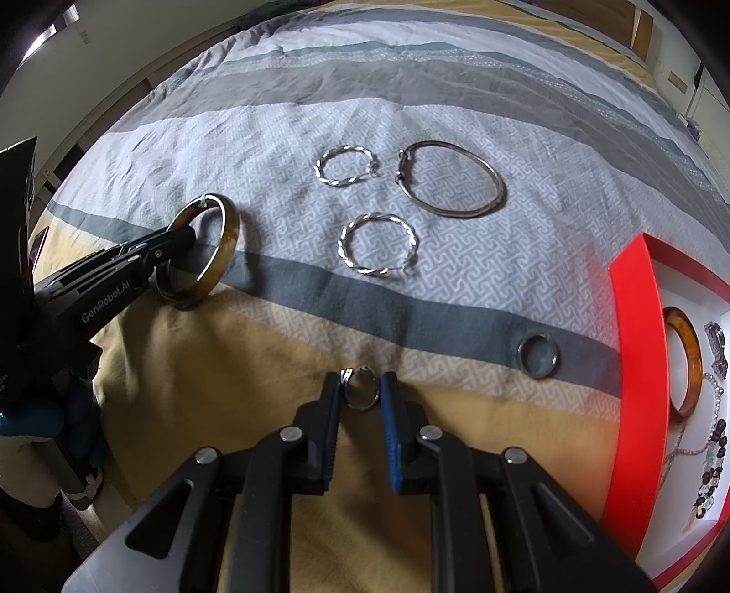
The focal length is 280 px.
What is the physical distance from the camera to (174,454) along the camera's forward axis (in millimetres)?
108

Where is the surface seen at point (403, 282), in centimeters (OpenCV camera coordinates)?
(2.0, -1.2, 13.0)

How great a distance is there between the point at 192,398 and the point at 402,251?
5.20 inches

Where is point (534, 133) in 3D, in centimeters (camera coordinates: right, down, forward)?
(14.1, -14.2, 16.4)

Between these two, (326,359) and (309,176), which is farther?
(309,176)

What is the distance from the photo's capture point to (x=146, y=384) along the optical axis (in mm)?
125

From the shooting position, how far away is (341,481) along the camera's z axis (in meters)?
0.099

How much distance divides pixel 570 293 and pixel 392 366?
98 mm

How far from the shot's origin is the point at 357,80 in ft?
0.762

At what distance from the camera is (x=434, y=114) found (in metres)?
0.184

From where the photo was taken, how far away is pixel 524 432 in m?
0.094

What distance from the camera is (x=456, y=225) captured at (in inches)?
5.46

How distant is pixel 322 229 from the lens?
14.8cm

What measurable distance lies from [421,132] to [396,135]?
0.019 m

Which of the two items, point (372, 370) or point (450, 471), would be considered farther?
point (372, 370)

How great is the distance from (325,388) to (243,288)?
0.076m
